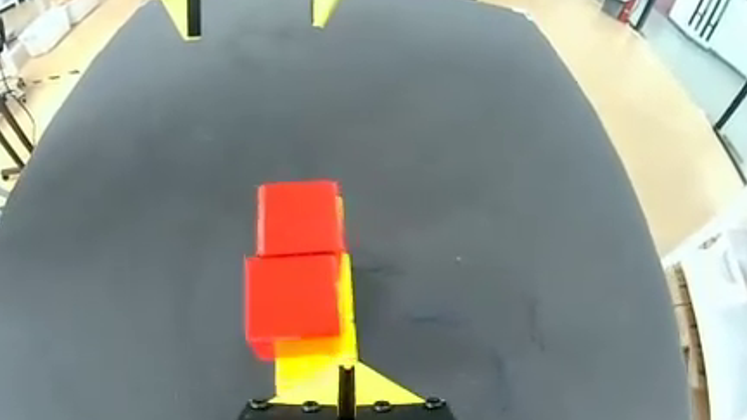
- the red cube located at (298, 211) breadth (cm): 3
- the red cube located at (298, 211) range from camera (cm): 13
